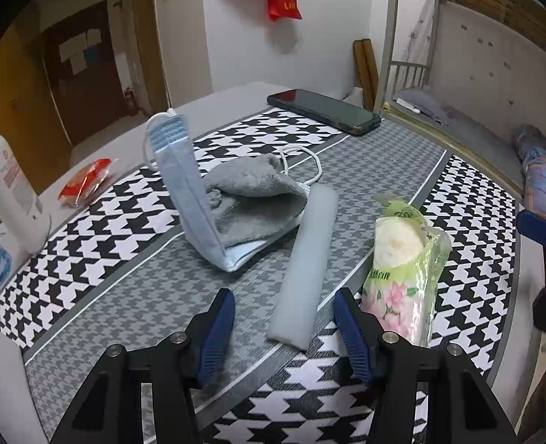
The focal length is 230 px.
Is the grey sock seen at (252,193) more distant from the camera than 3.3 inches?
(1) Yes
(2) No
(1) Yes

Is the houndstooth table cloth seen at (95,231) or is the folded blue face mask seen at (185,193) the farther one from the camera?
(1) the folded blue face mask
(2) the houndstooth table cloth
(2) the houndstooth table cloth

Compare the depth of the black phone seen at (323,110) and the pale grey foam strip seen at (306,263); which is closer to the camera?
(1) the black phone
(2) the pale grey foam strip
(2) the pale grey foam strip

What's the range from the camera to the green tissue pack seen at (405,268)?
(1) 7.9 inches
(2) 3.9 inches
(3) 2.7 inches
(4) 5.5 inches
(2) 3.9 inches

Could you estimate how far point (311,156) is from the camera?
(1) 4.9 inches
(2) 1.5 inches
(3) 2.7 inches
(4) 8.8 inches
(4) 8.8 inches

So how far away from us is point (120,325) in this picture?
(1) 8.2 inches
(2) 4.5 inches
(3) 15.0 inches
(2) 4.5 inches

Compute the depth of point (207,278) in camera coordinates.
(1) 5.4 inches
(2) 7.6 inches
(1) 5.4 inches

